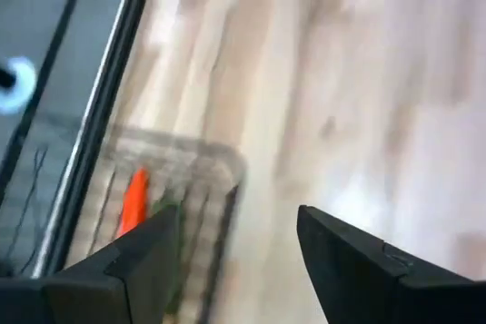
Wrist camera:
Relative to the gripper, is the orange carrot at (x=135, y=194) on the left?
Yes.
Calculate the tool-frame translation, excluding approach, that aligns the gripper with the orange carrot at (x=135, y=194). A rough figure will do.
10 centimeters left and 10 centimeters down.
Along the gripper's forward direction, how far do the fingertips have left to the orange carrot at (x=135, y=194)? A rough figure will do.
About 22 centimeters.
